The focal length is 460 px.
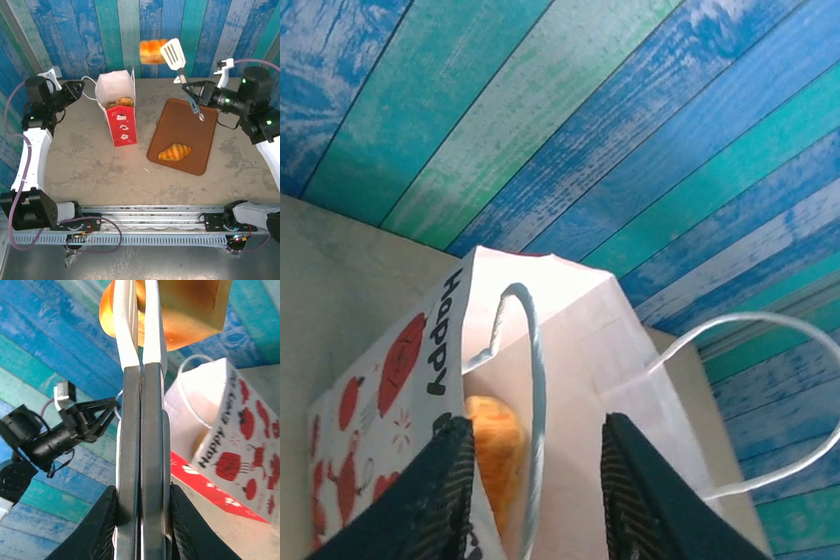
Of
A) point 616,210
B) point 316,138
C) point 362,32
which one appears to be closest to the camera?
point 362,32

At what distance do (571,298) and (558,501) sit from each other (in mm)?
140

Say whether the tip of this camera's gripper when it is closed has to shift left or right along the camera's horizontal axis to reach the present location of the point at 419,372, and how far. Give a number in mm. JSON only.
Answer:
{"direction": "left", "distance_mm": 63}

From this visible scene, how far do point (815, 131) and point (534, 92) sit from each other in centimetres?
35.8

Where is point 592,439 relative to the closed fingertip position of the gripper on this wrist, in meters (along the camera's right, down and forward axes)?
(0.026, 0.072, 0.206)

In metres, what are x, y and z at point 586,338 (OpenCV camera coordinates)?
(0.017, 0.040, 0.311)

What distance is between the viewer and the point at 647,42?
439mm

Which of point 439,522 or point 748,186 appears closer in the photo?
point 439,522

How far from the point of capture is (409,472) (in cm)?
7.8

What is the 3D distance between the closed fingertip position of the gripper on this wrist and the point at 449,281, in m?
0.15

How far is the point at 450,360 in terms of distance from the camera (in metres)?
0.19

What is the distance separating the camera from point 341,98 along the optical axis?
418mm

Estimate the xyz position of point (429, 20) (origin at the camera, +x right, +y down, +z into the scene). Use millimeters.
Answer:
(-111, -222, 381)

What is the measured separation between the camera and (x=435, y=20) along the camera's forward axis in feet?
1.25

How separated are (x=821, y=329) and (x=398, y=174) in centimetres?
80.1

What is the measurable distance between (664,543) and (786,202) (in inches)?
27.60

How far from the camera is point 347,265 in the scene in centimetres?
47.6

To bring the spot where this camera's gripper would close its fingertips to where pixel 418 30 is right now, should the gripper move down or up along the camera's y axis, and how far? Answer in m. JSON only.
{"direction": "up", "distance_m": 0.249}

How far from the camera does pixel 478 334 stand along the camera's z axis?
0.956ft

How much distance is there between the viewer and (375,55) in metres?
0.39

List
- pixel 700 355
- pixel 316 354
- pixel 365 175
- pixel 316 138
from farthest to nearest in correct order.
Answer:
1. pixel 700 355
2. pixel 365 175
3. pixel 316 138
4. pixel 316 354

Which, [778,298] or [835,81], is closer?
[835,81]

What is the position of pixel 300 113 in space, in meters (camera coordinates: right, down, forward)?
(-0.249, -0.159, 0.420)

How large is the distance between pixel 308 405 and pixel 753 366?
83.9cm

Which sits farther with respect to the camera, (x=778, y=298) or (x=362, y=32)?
(x=778, y=298)

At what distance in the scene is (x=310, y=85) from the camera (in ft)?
1.32

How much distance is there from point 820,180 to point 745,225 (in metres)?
0.12
